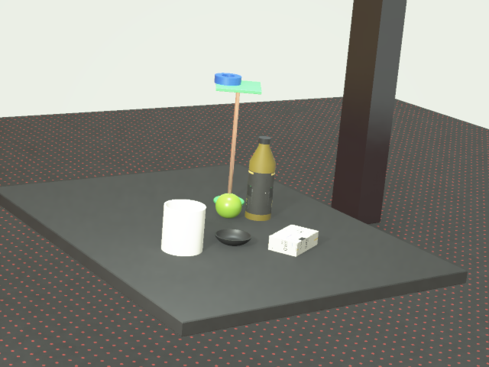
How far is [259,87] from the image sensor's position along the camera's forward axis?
2817 millimetres

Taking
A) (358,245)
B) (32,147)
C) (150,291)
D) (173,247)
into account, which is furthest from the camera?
(32,147)

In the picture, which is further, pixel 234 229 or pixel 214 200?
pixel 214 200

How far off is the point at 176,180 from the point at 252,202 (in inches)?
13.66

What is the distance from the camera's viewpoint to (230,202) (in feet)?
9.050

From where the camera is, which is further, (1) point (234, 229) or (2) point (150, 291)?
(1) point (234, 229)

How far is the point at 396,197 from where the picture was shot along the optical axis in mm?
6294

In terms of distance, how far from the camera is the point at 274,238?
258.0cm

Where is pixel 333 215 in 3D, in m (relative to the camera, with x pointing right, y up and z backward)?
(0.220, -0.078, -2.885)

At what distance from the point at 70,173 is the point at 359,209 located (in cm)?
157.2

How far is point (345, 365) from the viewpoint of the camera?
416.2 centimetres

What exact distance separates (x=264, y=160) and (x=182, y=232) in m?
0.355

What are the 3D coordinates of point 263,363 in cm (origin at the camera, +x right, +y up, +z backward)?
(6.9, -63.3, -411.7)

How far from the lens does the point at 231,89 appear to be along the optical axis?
9.101 ft

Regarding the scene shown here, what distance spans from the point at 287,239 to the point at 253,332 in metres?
1.853

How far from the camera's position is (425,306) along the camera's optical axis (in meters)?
4.774

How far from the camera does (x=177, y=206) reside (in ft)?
8.413
